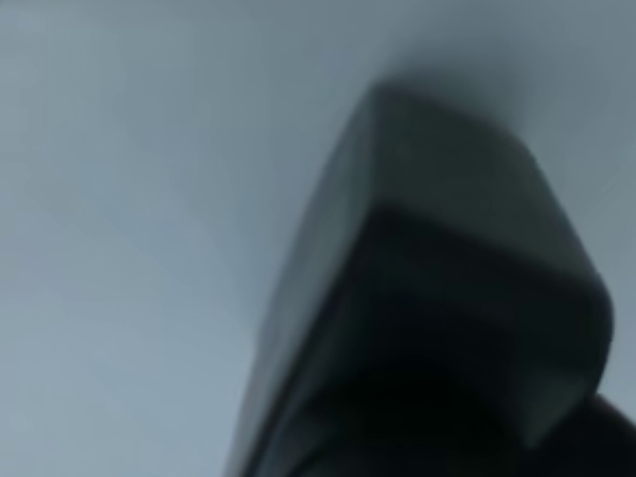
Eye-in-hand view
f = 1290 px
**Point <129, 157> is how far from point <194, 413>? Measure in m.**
0.055 meters.

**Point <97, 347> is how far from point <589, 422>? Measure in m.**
0.131 meters.

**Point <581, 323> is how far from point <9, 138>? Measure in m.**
0.137 meters.

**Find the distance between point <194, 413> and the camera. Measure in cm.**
27.0 centimeters.

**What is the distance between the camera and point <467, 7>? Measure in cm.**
24.7 centimeters.

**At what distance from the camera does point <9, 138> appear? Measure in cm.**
25.7 centimeters.

